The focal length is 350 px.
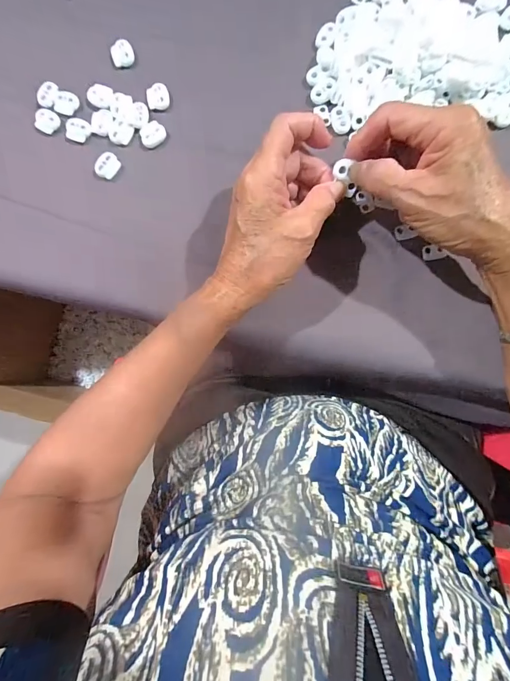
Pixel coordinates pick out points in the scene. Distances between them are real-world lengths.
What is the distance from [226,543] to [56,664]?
0.093 meters

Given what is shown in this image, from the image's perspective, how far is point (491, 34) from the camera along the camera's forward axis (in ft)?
0.935

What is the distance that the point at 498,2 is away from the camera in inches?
11.27

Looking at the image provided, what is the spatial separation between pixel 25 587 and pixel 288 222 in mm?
268

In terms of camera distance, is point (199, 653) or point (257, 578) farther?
point (257, 578)

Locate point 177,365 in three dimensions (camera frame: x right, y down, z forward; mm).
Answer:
(-57, 19, 258)

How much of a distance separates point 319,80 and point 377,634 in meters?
0.382

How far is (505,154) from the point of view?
29.5cm

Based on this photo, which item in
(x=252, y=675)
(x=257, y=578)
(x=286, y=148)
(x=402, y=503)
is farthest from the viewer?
(x=402, y=503)

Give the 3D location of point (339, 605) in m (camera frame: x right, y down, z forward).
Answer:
(0.043, 0.135, 0.179)

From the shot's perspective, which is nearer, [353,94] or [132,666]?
[132,666]

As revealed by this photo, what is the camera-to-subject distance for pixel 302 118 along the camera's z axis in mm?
233

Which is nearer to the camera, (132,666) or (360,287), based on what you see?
(132,666)

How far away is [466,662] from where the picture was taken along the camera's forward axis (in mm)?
168

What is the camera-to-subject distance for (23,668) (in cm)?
15.8

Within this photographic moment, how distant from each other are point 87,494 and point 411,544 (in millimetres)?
234

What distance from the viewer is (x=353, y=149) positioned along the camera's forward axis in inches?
9.69

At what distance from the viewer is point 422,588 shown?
0.195 metres

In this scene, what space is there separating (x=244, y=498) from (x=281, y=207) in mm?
222

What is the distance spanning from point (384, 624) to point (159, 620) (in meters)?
0.113

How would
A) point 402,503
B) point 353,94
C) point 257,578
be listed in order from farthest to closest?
point 353,94 > point 402,503 > point 257,578

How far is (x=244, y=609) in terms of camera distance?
0.174 meters

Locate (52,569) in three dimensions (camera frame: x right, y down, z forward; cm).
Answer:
(-12.2, 13.8, 21.1)
